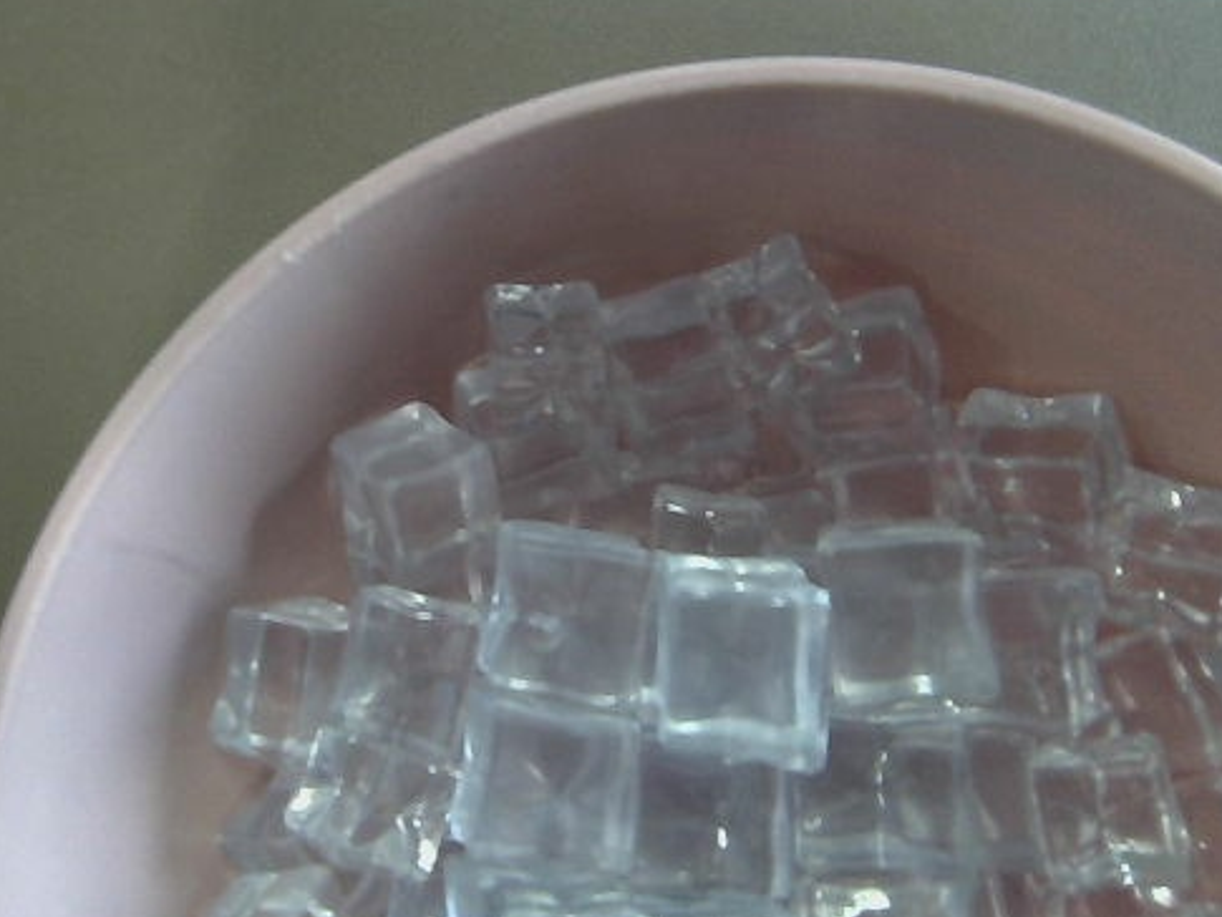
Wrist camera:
camera range to the ice at pixel (739, 653) (cm): 17
real distance the ice at pixel (739, 653) to the pink bowl at pixel (1077, 250) (cm): 7
